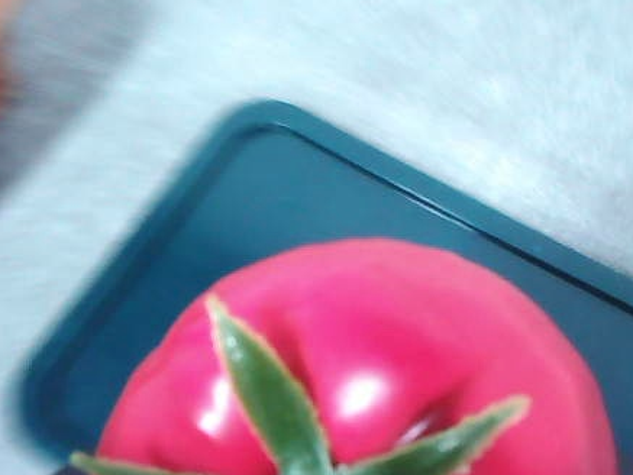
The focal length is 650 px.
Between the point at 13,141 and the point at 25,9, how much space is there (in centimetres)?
7.1

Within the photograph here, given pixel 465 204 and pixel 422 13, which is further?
pixel 422 13

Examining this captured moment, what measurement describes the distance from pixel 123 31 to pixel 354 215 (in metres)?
0.141

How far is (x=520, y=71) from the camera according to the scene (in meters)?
0.277

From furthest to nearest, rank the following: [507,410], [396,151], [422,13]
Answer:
1. [422,13]
2. [396,151]
3. [507,410]

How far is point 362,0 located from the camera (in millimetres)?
301

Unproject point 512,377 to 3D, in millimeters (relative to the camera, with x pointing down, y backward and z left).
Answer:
(17, -80, -24)

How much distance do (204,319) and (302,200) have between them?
0.176 meters

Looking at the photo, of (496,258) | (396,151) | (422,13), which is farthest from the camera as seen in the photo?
(422,13)

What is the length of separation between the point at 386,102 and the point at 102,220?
127 mm

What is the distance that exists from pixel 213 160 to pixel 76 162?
60 millimetres

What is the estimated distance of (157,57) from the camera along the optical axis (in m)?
0.299

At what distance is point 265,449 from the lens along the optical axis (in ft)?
0.246

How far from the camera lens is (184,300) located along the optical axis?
0.249m

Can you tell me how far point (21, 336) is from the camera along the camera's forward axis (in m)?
0.254

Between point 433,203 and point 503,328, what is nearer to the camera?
point 503,328

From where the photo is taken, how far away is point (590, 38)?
0.281 meters

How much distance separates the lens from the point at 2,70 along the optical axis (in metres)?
0.285

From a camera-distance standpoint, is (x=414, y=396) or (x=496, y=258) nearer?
(x=414, y=396)

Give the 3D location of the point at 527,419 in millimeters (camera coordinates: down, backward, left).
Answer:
(22, -77, -26)

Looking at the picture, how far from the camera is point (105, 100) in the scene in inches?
11.53

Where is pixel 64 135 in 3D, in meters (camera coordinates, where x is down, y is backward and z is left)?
(-0.043, -0.288, 0.107)

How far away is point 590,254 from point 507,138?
0.058 meters
